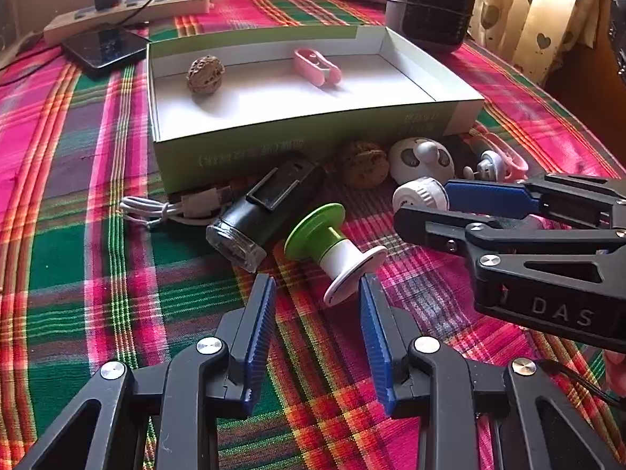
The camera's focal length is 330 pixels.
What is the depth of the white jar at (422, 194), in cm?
17.4
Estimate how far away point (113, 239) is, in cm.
14.3
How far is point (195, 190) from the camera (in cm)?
16.9
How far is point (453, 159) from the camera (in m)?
0.225
